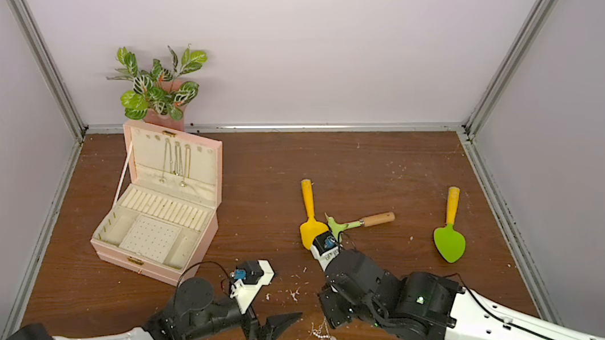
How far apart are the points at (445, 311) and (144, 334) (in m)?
0.423
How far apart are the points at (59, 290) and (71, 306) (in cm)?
5.4
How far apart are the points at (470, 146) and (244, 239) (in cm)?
74.7
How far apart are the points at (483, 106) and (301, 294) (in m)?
0.762
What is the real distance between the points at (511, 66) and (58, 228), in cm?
122.1
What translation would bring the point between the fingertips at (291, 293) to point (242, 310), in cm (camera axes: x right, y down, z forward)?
-8.9, 1.1, -5.9
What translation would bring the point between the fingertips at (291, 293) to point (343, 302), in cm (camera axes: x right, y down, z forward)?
7.3, -1.8, -10.3
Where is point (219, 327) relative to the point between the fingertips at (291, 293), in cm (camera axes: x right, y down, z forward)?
-12.6, 3.4, -7.1
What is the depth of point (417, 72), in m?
1.114
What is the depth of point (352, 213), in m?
1.043
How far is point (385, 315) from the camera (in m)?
0.552
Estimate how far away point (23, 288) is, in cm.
98.0
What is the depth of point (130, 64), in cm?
96.7
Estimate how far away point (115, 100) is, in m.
0.871
